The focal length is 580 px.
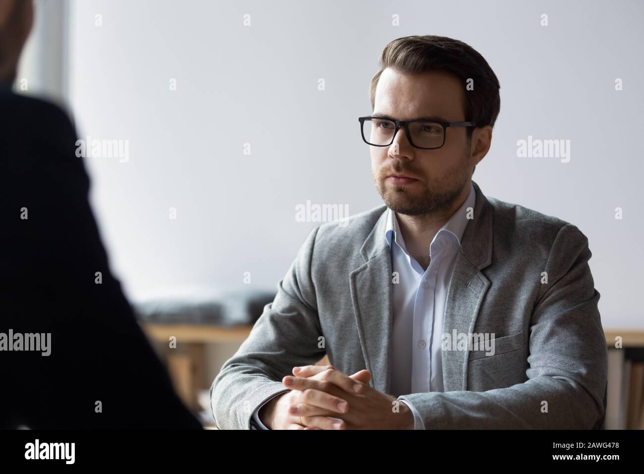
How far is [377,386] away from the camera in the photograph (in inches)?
45.7

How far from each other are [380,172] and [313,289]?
0.29 m

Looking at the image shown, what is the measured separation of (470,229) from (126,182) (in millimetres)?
1313

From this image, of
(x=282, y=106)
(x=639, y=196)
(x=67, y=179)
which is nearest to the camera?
(x=67, y=179)

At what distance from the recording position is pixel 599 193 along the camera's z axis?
1545mm

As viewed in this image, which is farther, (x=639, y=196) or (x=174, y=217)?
(x=174, y=217)

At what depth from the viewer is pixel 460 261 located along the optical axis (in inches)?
45.3

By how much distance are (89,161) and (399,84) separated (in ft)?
4.07

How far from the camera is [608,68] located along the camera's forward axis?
1.51m

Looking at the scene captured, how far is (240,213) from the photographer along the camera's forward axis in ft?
6.27

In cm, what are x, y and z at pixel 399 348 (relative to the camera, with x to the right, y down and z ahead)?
(16, 23, 117)

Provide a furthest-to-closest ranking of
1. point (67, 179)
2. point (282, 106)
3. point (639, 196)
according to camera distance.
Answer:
point (282, 106) → point (639, 196) → point (67, 179)

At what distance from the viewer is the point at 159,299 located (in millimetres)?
1957

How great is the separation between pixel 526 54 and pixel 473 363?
0.88m

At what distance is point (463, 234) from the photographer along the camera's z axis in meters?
1.18

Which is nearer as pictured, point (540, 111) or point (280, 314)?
point (280, 314)

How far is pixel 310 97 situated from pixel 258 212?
403 millimetres

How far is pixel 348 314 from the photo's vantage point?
1199 mm

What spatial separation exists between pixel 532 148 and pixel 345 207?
55 cm

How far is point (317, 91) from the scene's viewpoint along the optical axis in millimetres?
1786

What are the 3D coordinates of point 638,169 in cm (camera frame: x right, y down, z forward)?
(84, -18, 155)

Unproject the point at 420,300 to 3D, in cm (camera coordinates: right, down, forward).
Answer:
(20, 13, 116)

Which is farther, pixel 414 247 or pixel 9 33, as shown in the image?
pixel 9 33
